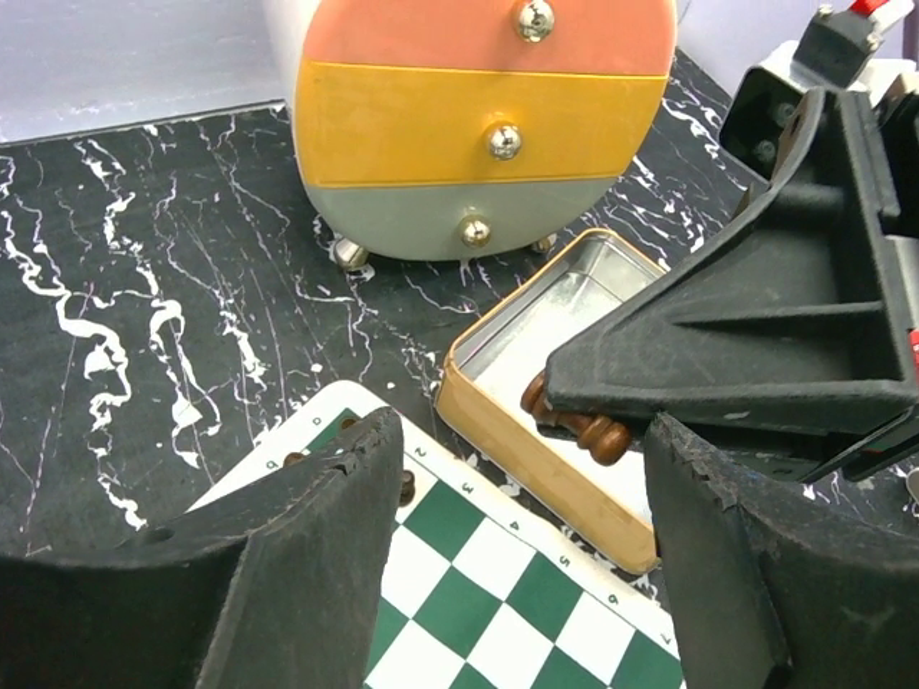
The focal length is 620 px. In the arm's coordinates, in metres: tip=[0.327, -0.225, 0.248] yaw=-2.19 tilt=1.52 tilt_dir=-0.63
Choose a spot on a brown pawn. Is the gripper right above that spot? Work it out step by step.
Brown pawn: at (603, 437)
Going straight down, the gripper lands at: (521, 424)
Error right in the picture ≈ 0.019 m
Error up in the picture ≈ -0.004 m
Picture right, in the arm's axes = (cos(yaw), sin(yaw)) = (cos(-2.19), sin(-2.19)) = (-0.580, -0.814)
Picture up, in the arm's axes = (-sin(yaw), cos(yaw)) = (0.814, -0.580)
Move = error right * picture right + error up * picture up = 0.019 * (-0.580, -0.814) + (-0.004) * (0.814, -0.580) = (-0.014, -0.013) m
Goal = tip + move = (0.327, -0.225) + (-0.014, -0.013) = (0.313, -0.238) m
Length of the move = sqrt((-0.014)^2 + (-0.013)^2) = 0.019 m
Lined up (within 0.02 m)? 0.019 < 0.02, so yes
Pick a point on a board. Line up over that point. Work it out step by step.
Board: at (506, 613)
Going straight down, the gripper lands at: (521, 424)
Error right in the picture ≈ 0.056 m (measured in the arm's xy plane; from this camera angle, the point appears left of the landing spot)
Error up in the picture ≈ 0.014 m (measured in the arm's xy plane; from this camera angle, the point appears below the landing spot)
Picture right, in the arm's axes = (cos(yaw), sin(yaw)) = (cos(-2.19), sin(-2.19)) = (-0.580, -0.814)
Picture up, in the arm's axes = (-sin(yaw), cos(yaw)) = (0.814, -0.580)
Move = error right * picture right + error up * picture up = 0.056 * (-0.580, -0.814) + 0.014 * (0.814, -0.580) = (-0.021, -0.054) m
Goal = tip + move = (0.327, -0.225) + (-0.021, -0.054) = (0.306, -0.279) m
Length of the move = sqrt((-0.021)^2 + (-0.054)^2) = 0.058 m
Already lined up (within 0.02 m)? 0.058 >= 0.02, so no
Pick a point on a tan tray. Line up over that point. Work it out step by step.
Tan tray: at (599, 272)
Going straight down, the gripper lands at: (521, 424)
Error right in the picture ≈ 0.121 m
Error up in the picture ≈ 0.275 m
Picture right, in the arm's axes = (cos(yaw), sin(yaw)) = (cos(-2.19), sin(-2.19)) = (-0.580, -0.814)
Picture up, in the arm's axes = (-sin(yaw), cos(yaw)) = (0.814, -0.580)
Move = error right * picture right + error up * picture up = 0.121 * (-0.580, -0.814) + 0.275 * (0.814, -0.580) = (0.154, -0.258) m
Goal = tip + move = (0.327, -0.225) + (0.154, -0.258) = (0.481, -0.483) m
Length of the move = sqrt(0.154^2 + (-0.258)^2) = 0.300 m
Already lined up (within 0.02 m)? 0.300 >= 0.02, so no
